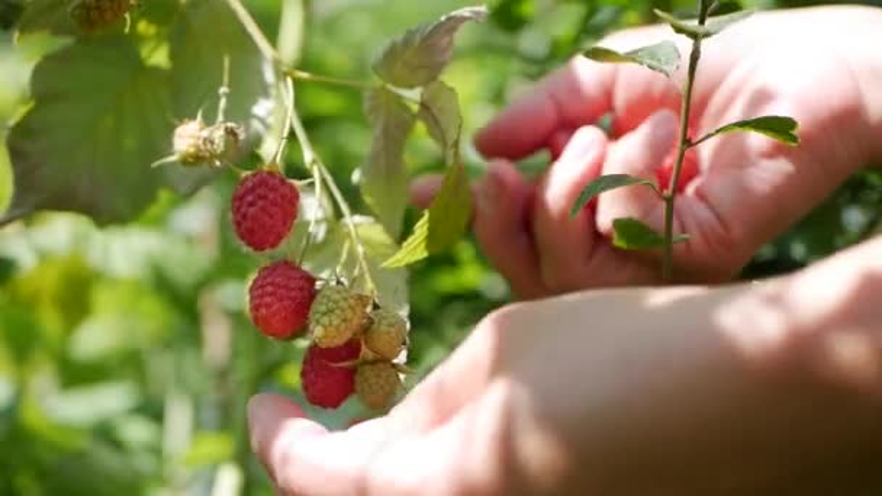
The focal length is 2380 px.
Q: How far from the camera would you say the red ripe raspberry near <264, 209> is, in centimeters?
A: 61.5 cm
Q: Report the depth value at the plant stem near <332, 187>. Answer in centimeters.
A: 64.5 cm
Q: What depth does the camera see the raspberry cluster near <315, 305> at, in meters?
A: 0.601 m
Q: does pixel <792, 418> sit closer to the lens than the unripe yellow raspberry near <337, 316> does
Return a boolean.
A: True
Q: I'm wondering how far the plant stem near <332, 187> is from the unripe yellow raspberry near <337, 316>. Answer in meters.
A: 0.060 m
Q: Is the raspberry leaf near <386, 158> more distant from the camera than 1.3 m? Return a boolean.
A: False
